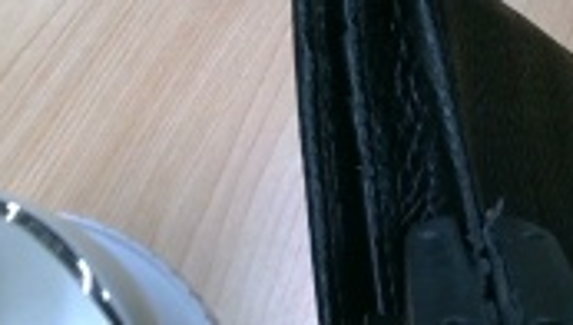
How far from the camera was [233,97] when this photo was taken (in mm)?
294

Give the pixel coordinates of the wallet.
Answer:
(495, 150)

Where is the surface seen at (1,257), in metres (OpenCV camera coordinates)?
(-0.080, 0.028, 0.218)

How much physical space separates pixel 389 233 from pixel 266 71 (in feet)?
0.611

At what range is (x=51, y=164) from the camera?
0.293 metres

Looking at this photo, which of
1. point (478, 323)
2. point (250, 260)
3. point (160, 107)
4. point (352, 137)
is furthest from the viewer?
point (160, 107)

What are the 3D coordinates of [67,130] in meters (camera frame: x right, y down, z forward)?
(-0.083, -0.011, 0.298)

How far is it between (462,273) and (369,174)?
3.3 cm

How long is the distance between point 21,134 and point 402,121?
215 millimetres

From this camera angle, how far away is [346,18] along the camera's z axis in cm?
12.2

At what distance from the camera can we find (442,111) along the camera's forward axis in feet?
0.372

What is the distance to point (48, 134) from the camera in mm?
298

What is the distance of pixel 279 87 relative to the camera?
0.963 feet

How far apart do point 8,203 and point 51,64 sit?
0.442ft

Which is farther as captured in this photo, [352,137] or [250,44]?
[250,44]

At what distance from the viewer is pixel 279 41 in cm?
30.1

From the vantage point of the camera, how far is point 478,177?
0.360 ft

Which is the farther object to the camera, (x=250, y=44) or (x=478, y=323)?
(x=250, y=44)
